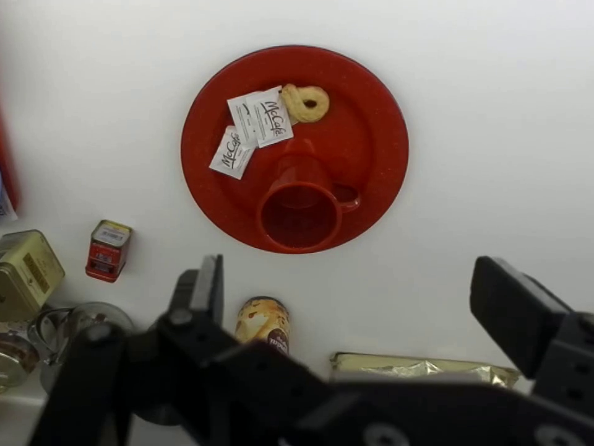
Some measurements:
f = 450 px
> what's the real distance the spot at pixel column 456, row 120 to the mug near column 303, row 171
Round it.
~17 centimeters
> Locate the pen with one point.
No pen in this image
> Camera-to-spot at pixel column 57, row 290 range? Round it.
~64 centimeters
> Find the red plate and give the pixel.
column 201, row 179
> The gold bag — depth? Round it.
~69 centimeters
